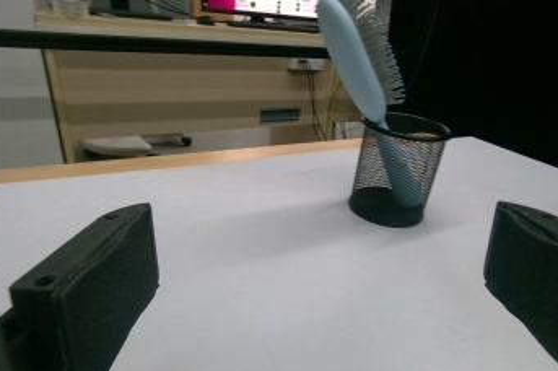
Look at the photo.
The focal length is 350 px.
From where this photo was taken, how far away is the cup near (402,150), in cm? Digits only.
32.5
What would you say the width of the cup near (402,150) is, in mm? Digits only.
74
